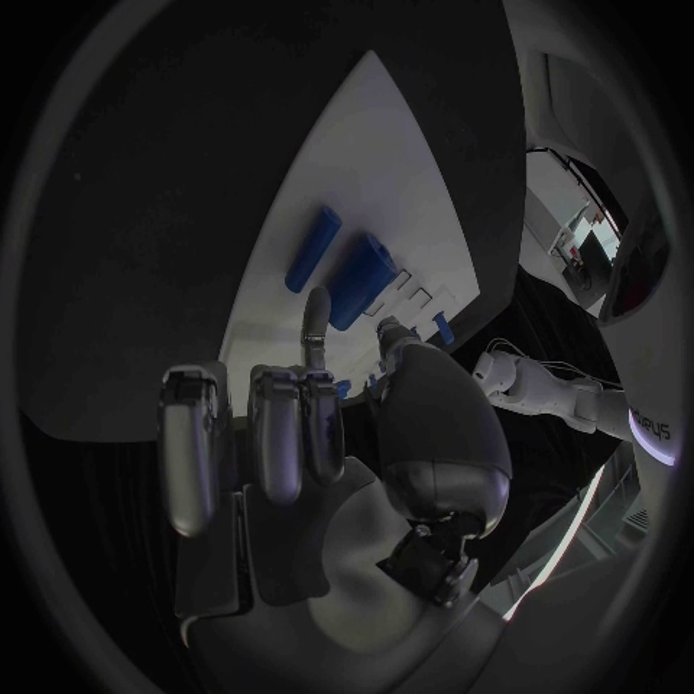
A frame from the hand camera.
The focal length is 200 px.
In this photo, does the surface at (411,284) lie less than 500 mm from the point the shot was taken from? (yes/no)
yes
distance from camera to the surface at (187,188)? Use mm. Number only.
68
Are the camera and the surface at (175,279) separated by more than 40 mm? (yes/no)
yes
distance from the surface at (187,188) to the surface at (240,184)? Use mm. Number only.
29
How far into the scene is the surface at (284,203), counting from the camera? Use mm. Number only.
97
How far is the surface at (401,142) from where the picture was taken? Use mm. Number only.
90
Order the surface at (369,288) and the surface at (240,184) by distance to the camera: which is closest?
surface at (240,184)
